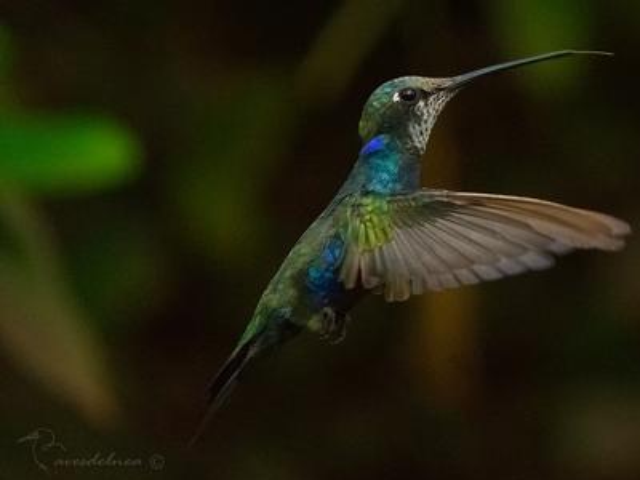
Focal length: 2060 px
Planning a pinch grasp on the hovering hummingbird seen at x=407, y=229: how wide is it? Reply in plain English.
The true width of the hovering hummingbird seen at x=407, y=229 is 3.7 cm.
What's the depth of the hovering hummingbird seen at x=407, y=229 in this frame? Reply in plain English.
The photo places the hovering hummingbird seen at x=407, y=229 at a depth of 40.3 cm.
